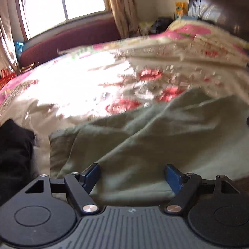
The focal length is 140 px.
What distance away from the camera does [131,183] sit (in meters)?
0.144

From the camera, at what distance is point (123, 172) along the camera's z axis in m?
0.149

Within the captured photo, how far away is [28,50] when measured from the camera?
1.613 meters

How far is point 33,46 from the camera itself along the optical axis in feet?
5.325

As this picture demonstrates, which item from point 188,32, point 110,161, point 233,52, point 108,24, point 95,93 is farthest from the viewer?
point 108,24

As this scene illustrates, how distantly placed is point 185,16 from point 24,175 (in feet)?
5.803

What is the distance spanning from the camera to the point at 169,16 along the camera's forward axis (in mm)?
1595

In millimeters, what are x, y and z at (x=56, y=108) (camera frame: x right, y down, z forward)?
(-179, -43, 344)

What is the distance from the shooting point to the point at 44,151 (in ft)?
0.792

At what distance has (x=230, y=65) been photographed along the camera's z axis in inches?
17.88

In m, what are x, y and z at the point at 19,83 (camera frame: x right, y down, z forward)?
(-0.728, -0.293, 0.766)

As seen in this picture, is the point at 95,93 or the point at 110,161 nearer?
the point at 110,161

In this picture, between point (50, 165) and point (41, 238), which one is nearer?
point (41, 238)

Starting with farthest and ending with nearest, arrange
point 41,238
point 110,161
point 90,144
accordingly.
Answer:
point 90,144 > point 110,161 > point 41,238

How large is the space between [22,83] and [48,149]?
31.48 inches

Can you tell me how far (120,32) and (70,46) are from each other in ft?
2.513

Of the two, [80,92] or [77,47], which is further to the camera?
[77,47]

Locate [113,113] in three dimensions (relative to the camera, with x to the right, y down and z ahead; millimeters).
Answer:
(-23, -22, 284)

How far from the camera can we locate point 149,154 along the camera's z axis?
0.152m

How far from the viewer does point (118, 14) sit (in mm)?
1668

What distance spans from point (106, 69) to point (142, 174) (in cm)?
48.7

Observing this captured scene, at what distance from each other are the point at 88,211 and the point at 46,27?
2.613 m

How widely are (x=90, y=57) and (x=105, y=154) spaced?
779 mm
